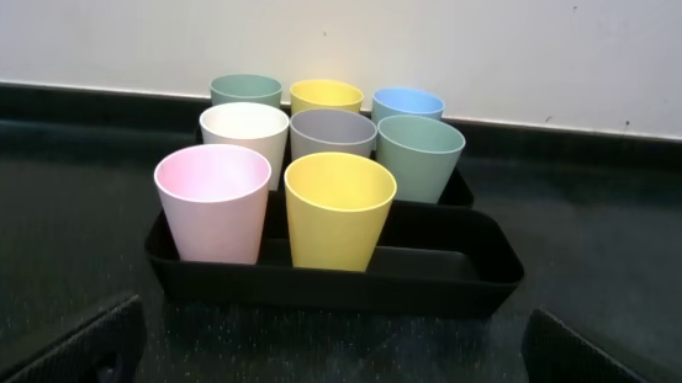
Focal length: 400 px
When you look at this photo, can you tell me which of the two, point (509, 106) or point (310, 186), is positioned farther away from the camera that took it?
Point (509, 106)
What's the camera depth reading for point (123, 127)? No need to be exact. Say it as you would aloud.
Forty-eight centimetres
Distance of point (123, 127) relative to point (443, 43)? No need to be exact. Say it as you would aloud.
Thirty-nine centimetres
Point (666, 200) — depth? No need to be exact. Say it as you would aloud.
Forty-nine centimetres
In this picture, how far from the camera is point (443, 43)? No need to be exact. Say it as you would aloud.
Forty-five centimetres
Which is the far one, point (121, 118) or point (458, 326)?
Point (121, 118)
